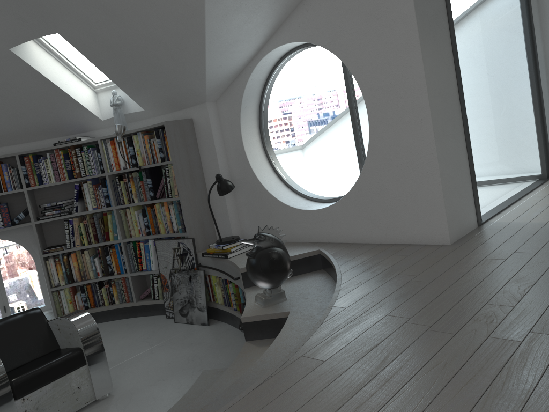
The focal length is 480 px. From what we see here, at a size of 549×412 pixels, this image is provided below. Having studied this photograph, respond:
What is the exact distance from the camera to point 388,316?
7.81 ft

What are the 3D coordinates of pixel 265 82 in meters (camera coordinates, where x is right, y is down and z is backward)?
(-0.09, -1.08, -4.69)

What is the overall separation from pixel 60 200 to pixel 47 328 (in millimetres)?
2097

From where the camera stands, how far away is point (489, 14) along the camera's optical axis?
2451 centimetres

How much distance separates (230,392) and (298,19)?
2.95 metres

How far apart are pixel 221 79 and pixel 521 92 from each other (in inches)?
962

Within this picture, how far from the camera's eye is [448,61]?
141 inches

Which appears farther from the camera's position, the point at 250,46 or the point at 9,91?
the point at 9,91

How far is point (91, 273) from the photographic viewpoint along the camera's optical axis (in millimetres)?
5381

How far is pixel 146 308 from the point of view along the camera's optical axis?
17.5 ft

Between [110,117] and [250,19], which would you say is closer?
[250,19]

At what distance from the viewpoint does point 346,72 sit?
68.2 ft

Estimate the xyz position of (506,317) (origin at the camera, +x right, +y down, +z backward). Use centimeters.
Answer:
(104, 56, -212)

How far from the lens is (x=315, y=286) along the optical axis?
3.63 metres

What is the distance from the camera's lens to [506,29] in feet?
79.9

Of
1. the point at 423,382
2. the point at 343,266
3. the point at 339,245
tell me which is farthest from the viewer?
the point at 339,245

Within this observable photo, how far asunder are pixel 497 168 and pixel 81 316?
25603 mm

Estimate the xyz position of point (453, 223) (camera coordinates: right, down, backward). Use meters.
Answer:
(1.32, 0.23, -3.49)

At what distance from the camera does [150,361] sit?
4.09m

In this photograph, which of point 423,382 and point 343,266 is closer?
point 423,382

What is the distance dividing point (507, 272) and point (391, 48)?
5.68ft

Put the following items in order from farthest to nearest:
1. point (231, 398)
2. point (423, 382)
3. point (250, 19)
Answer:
point (250, 19) → point (231, 398) → point (423, 382)

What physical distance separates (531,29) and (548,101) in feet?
2.76
